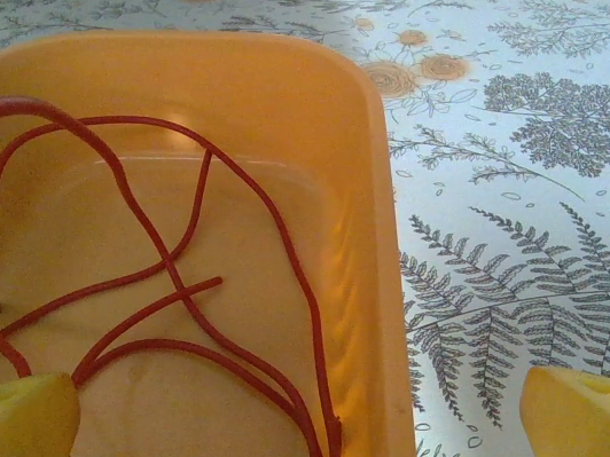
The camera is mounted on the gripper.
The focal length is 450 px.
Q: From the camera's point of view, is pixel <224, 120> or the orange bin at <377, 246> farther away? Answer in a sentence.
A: Seen from the camera, of the orange bin at <377, 246> and pixel <224, 120> the further one is pixel <224, 120>.
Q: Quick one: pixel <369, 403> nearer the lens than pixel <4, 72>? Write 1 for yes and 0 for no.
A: 1
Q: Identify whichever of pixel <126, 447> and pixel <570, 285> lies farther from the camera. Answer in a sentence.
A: Of pixel <126, 447> and pixel <570, 285>, the more remote from the camera is pixel <570, 285>.
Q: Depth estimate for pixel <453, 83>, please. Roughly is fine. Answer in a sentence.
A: Along the camera's viewing axis, pixel <453, 83> is 0.27 m out.
